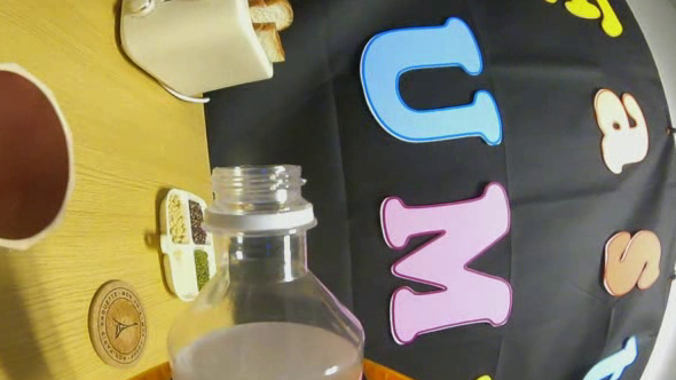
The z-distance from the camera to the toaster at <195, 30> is 14.0 inches.
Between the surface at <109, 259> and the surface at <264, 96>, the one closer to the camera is the surface at <109, 259>.
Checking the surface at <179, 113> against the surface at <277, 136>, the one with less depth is the surface at <179, 113>.
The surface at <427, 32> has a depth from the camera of 29.1 inches.
